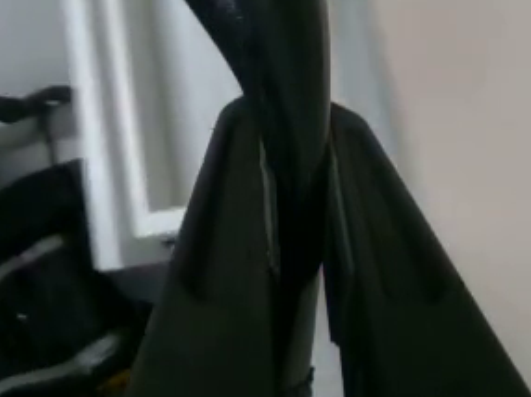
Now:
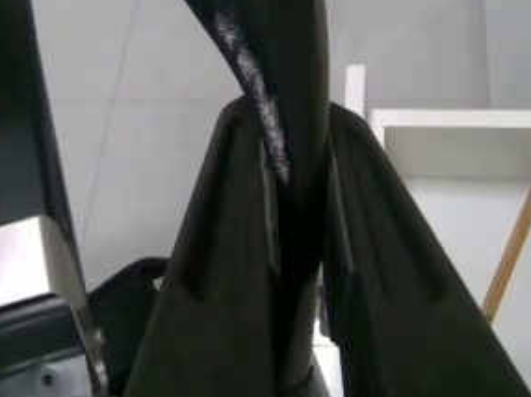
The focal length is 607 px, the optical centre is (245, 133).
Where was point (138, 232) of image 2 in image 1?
out of view
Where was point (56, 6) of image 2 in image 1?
out of view
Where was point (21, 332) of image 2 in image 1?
out of view
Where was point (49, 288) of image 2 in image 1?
out of view
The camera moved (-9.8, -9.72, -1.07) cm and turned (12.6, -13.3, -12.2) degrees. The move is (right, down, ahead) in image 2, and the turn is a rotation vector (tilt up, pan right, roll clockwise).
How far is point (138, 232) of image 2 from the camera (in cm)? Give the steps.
In image 1: out of view, so can't triangulate
Estimated depth ≈ 118.8 cm
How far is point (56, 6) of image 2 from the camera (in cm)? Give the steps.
In image 1: out of view, so can't triangulate
Estimated depth ≈ 151.3 cm
